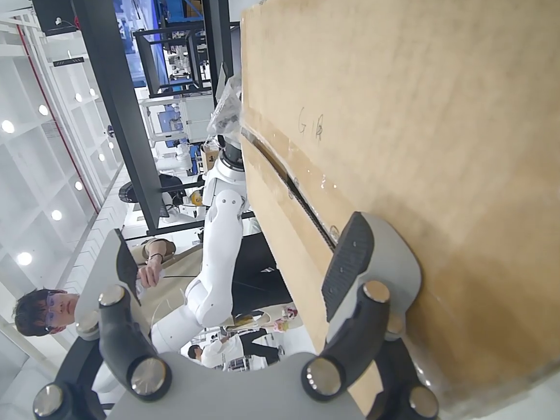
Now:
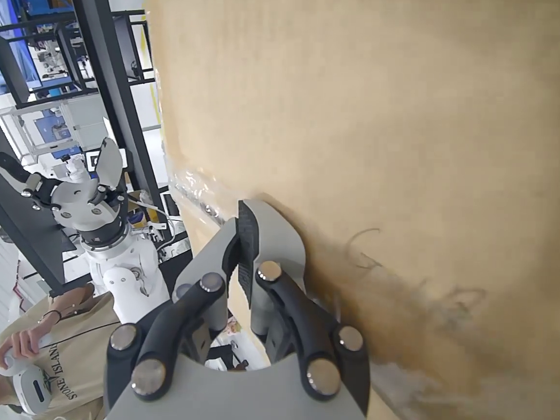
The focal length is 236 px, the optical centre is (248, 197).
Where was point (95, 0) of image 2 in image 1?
[219, 13]
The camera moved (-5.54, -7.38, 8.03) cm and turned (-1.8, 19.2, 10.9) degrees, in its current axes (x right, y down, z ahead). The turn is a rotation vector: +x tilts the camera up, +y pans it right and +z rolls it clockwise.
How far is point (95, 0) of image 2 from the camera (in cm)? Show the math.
Same point in image 1: (219, 13)
Lens distortion: too large to triangulate
Depth: about 42.9 cm
